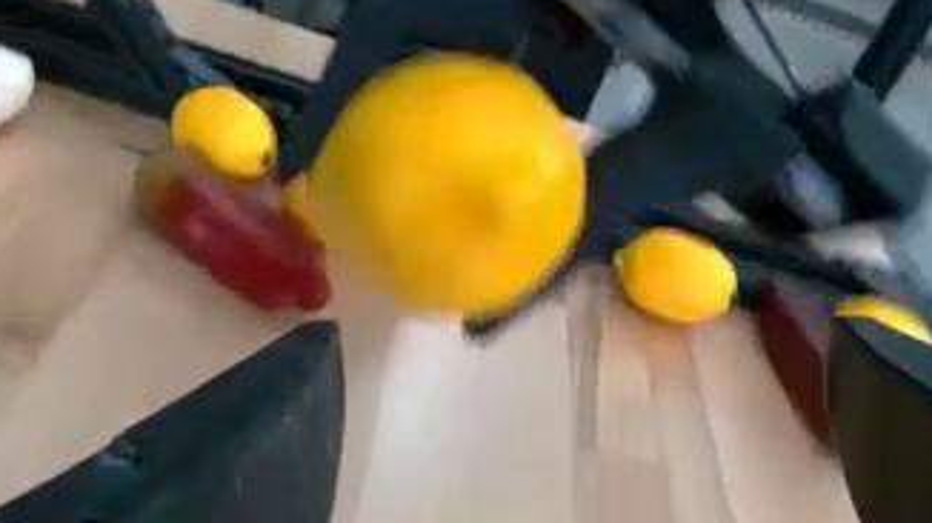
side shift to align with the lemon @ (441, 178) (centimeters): left 1.8
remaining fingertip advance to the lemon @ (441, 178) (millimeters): 71
